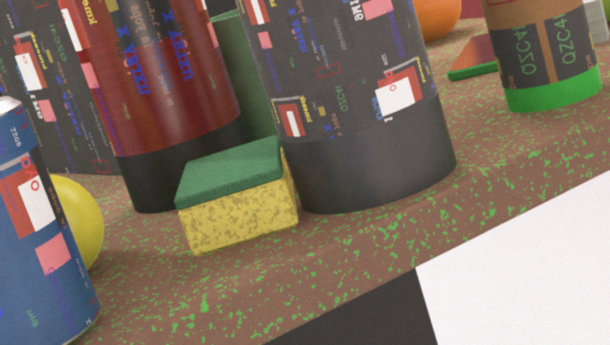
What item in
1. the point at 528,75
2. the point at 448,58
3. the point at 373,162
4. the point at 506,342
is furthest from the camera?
the point at 506,342

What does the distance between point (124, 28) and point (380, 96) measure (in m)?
0.186

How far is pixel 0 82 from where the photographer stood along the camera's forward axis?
0.891 m

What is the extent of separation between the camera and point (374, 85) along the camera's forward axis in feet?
1.517

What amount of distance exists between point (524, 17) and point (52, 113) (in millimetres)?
445

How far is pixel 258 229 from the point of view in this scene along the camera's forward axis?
1.586ft

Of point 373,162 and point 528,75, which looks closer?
point 373,162

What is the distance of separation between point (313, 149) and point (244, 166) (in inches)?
1.82

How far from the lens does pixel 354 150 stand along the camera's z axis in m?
0.470

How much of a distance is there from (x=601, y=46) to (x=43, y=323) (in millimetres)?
453

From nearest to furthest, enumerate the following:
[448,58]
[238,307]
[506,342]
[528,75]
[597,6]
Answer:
[238,307] → [528,75] → [597,6] → [448,58] → [506,342]

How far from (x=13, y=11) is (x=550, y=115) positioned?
0.476 metres

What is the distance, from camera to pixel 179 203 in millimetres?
478

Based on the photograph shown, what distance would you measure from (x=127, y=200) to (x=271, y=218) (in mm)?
215

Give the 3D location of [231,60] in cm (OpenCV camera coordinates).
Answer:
(-4.9, -7.6, 63.7)

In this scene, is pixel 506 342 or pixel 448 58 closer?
pixel 448 58

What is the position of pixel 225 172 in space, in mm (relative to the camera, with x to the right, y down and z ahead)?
(-42, 0, 505)

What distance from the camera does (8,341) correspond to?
39.7 centimetres

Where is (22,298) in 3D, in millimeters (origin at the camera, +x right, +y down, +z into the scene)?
(-119, 53, 398)

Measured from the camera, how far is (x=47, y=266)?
0.405 meters

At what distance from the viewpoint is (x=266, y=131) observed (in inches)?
25.41

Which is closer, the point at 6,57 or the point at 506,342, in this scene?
the point at 6,57

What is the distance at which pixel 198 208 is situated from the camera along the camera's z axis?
48.0cm
